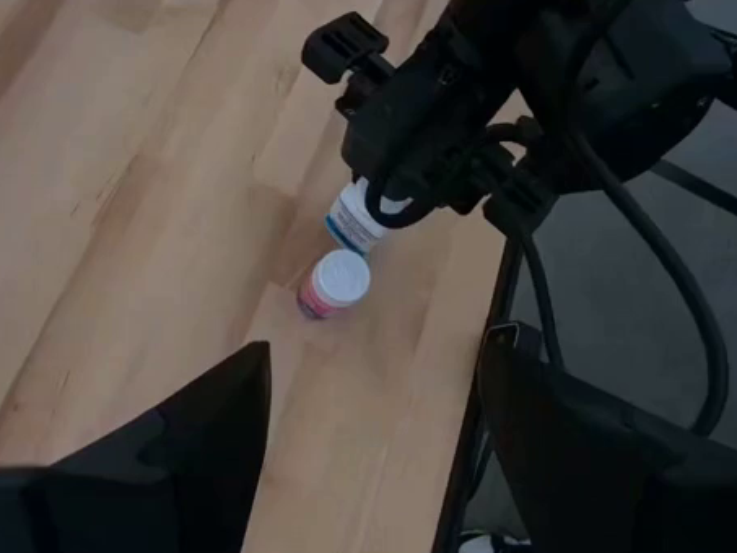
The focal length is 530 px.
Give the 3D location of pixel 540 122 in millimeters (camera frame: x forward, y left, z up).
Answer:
(238, -76, 68)

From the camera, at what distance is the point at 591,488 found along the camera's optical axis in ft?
0.233

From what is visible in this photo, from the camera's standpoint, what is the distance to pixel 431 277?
48.4cm

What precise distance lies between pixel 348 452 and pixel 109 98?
0.353 m

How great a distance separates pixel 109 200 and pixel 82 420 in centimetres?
16.9

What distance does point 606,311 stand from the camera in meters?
1.693

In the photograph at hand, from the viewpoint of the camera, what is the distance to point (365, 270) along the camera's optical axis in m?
0.377

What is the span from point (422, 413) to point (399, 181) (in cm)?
23.8

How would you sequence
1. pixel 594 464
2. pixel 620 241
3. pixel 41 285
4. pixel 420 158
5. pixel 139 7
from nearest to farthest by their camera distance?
pixel 594 464
pixel 420 158
pixel 41 285
pixel 139 7
pixel 620 241

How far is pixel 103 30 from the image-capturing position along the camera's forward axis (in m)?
0.441

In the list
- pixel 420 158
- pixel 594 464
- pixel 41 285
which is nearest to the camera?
pixel 594 464

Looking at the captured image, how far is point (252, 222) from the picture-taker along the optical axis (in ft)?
1.447

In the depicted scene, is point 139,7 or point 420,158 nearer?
point 420,158

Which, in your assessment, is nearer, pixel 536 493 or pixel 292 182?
pixel 536 493

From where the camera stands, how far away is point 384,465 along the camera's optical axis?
1.395 ft

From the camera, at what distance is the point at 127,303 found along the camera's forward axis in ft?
1.282

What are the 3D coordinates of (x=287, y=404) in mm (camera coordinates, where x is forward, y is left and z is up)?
(412, 65, -101)

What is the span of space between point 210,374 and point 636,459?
60mm

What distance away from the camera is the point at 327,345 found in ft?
1.428

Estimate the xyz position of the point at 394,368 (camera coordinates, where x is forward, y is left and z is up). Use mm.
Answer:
(450, -21, -78)

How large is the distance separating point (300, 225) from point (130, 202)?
139mm

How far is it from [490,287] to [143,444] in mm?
463
